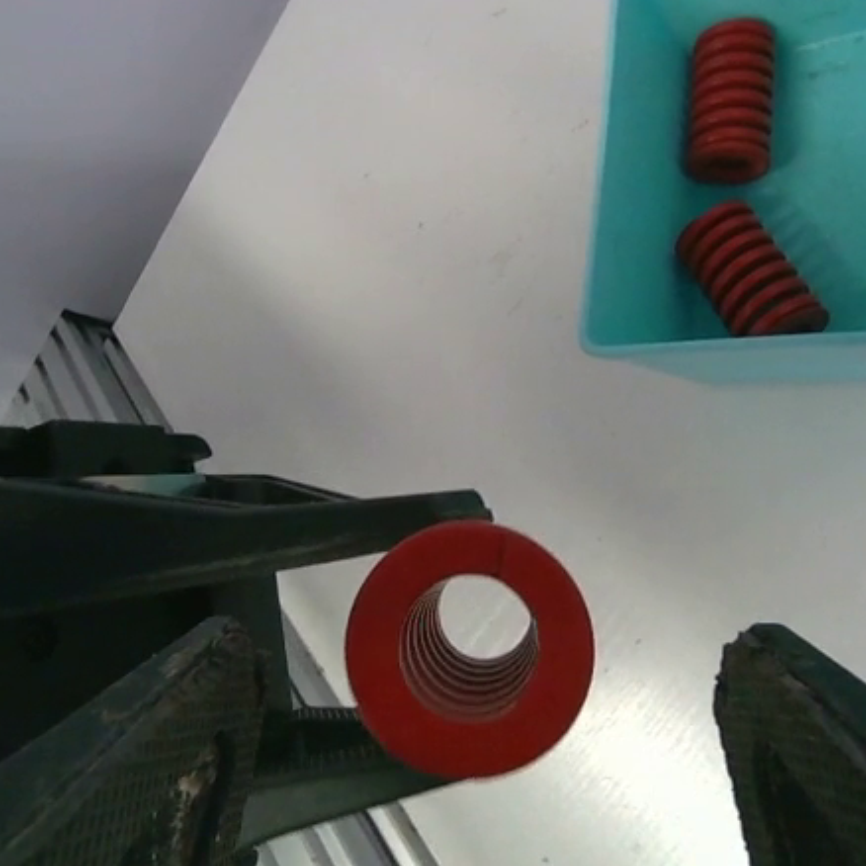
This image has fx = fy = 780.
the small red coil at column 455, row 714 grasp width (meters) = 0.037
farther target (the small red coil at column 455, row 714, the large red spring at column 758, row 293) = large red spring
